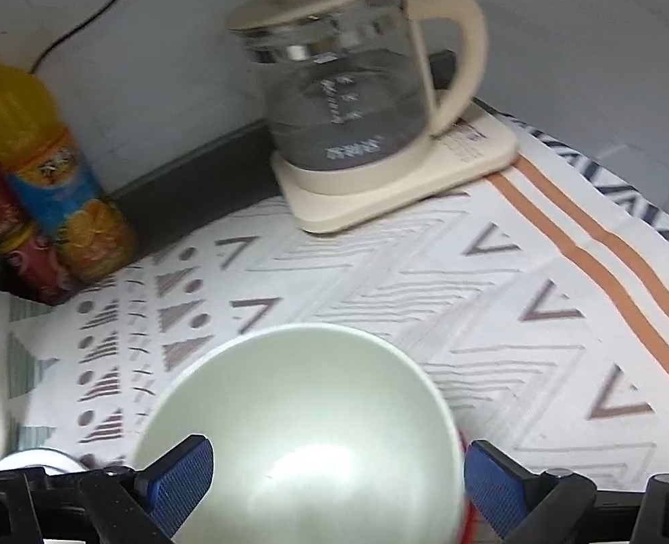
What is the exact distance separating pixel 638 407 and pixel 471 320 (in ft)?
0.425

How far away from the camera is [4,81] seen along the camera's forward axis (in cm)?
35.5

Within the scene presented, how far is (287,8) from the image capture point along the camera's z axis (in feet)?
1.110

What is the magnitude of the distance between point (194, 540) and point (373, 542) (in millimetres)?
88

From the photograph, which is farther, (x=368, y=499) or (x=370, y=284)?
(x=370, y=284)

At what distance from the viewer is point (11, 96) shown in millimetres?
359

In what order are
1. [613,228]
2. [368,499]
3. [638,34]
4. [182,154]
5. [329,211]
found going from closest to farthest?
1. [368,499]
2. [613,228]
3. [329,211]
4. [182,154]
5. [638,34]

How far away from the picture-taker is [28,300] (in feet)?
1.502

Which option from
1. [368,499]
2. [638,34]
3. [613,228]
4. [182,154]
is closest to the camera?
[368,499]

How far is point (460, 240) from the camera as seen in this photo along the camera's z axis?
39.7 cm

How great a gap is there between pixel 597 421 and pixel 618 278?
4.49 inches

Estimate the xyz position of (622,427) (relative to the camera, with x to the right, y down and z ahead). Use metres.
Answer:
(0.173, 0.089, 0.255)

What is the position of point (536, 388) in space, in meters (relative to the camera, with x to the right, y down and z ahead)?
(0.126, 0.070, 0.289)

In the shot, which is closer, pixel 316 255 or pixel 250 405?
pixel 250 405

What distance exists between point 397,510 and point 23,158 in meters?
0.417

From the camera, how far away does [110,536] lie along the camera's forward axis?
64 millimetres

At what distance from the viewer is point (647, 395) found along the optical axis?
26.3 cm

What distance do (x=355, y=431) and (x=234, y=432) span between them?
62mm

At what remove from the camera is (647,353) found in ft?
0.924

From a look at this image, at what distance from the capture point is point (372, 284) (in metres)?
0.386

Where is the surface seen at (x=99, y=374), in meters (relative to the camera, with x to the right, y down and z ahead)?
(-0.207, 0.085, 0.402)

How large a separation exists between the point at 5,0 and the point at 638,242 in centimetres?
60.2

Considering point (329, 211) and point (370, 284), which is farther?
point (329, 211)
